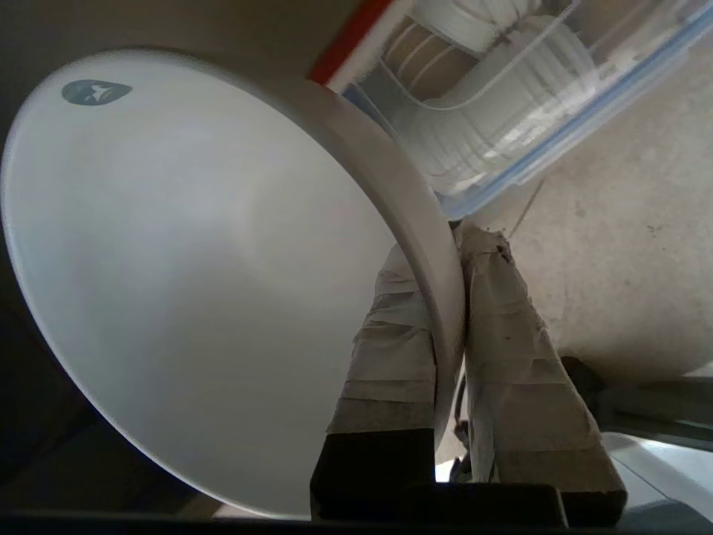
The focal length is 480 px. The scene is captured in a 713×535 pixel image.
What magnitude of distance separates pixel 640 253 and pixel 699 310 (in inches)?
4.06

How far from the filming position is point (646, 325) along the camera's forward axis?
2.019ft

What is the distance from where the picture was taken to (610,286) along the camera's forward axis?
62.4 cm

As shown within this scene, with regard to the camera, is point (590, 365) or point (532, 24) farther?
point (590, 365)

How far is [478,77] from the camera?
0.356 metres

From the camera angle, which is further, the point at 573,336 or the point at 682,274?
the point at 573,336

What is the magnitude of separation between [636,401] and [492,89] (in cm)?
36.2

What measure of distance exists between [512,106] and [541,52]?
41mm

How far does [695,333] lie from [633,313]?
0.079 m

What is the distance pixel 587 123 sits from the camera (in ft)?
1.045

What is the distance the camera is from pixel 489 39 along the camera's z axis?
34.4 centimetres

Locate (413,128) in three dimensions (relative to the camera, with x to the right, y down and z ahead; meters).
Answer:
(0.048, -0.115, 0.398)

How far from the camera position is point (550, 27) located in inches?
12.86

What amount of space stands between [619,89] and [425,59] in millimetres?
153

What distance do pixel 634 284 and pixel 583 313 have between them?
0.271ft

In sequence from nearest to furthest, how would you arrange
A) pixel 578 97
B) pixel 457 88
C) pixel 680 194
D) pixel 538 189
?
pixel 578 97 → pixel 457 88 → pixel 680 194 → pixel 538 189

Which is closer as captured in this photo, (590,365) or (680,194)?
(680,194)

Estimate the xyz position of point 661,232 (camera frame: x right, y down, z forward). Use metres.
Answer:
(0.385, -0.044, 0.565)

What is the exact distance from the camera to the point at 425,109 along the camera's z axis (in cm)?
38.8

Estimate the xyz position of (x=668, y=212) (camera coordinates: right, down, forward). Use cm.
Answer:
(38.7, -6.9, 55.3)

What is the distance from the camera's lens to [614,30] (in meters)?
0.296

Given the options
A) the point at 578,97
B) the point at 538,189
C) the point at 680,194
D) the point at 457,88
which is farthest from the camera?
the point at 538,189

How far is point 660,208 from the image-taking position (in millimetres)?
557
